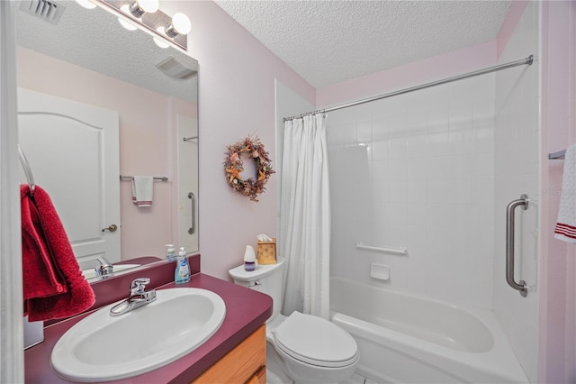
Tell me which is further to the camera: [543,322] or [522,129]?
[522,129]

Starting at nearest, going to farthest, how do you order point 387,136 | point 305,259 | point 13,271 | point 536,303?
point 13,271
point 536,303
point 305,259
point 387,136

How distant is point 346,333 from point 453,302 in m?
1.12

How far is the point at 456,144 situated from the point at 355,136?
2.74 feet

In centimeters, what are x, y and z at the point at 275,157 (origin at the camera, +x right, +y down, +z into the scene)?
(-10, -29, 189)

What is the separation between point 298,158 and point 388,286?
4.76 ft

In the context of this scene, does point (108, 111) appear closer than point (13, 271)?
No

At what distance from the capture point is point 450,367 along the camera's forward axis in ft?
4.01

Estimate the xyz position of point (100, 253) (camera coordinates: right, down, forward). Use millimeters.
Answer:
(-747, 245, 903)

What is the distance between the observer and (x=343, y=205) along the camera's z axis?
7.77 ft

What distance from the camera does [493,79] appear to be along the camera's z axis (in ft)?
5.70

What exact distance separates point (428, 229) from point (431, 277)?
40 centimetres

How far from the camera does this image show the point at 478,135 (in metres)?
1.77

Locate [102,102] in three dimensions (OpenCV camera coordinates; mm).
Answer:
(-737, -355, 900)

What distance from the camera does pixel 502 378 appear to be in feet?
3.67

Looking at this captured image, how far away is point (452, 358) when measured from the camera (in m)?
1.22

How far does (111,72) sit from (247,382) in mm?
1299

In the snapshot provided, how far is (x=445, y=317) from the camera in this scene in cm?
184

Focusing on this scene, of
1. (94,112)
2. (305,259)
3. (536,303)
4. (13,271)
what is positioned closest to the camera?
(13,271)

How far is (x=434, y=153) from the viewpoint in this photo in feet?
6.32

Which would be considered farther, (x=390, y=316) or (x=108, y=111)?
(x=390, y=316)

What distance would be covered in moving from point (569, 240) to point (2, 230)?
1397 mm

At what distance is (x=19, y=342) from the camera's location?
304mm
